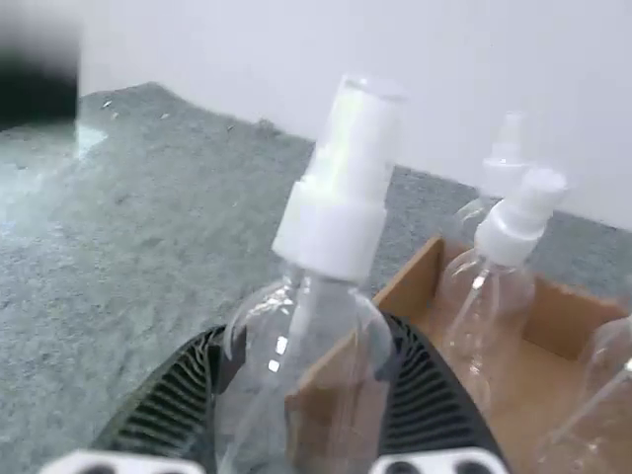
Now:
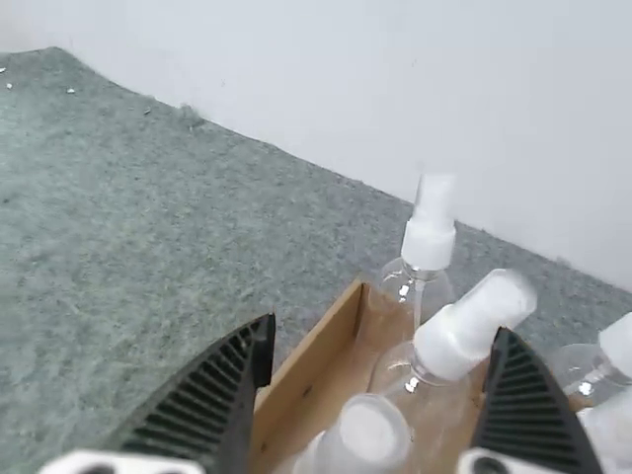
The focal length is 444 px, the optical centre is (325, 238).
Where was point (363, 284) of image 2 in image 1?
[440, 240]
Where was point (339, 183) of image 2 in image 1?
[407, 175]
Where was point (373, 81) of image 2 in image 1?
[436, 72]
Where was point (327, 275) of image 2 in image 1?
[402, 248]
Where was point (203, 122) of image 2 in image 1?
[279, 133]
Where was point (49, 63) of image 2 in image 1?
[146, 96]
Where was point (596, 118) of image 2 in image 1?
out of view
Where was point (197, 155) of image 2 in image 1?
[276, 158]
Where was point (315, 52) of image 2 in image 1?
[380, 54]
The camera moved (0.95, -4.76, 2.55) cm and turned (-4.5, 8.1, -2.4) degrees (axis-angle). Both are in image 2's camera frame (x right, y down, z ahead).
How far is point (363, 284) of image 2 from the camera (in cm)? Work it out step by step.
Match in image 1: (440, 240)
Lens distortion: small
Corrected for the turn = (440, 240) rotated by (4.5, -8.1, 2.4) degrees = (376, 209)
Shift in y = 209 − 284 = -75 px
Pixels from centre = 209 − 238 = -29 px
Depth = (focal length × move down − pixels from centre × move ahead) / shift = (444 × (-4.76) − (-29) × 2.55) / (-75) = (-2113.44 − (-73.95)) / (-75) = -2039.49 / (-75) = 27.2 cm
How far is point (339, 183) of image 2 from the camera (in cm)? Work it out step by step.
Match in image 1: (407, 175)
Lens distortion: small
Corrected for the turn = (407, 175) rotated by (4.5, -8.1, 2.4) degrees = (347, 142)
Shift in y = 142 − 183 = -41 px
Pixels from centre = 142 − 238 = -96 px
Depth = (focal length × move down − pixels from centre × move ahead) / shift = (444 × (-4.76) − (-96) × 2.55) / (-41) = (-2113.44 − (-244.8)) / (-41) = -1868.64 / (-41) = 45.6 cm
